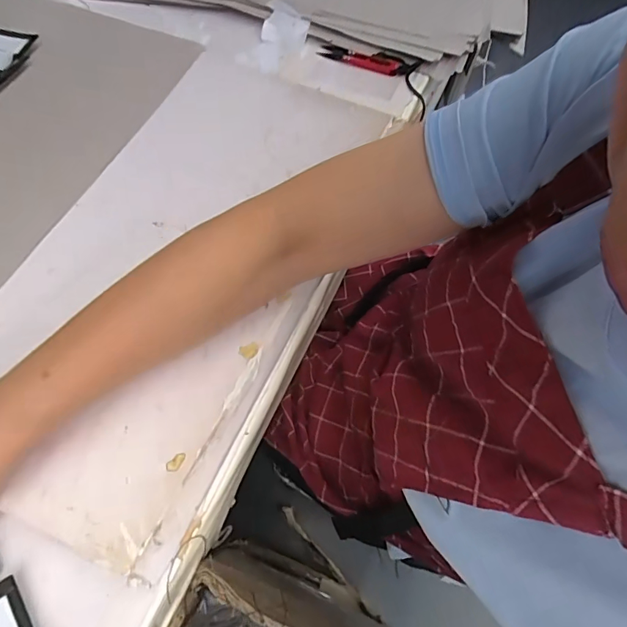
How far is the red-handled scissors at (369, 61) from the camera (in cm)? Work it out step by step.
Edge pixels: (321, 47), (407, 72)
Actual size across the line of sight: about 11.1 cm
Size in pixels = sqrt((407 - 321)^2 + (72 - 47)^2) = 90 px
Focal length: about 430 px
Distance from the camera = focal length * actual size / size in pixels = 430 * 11.1 / 90 = 53.0 cm
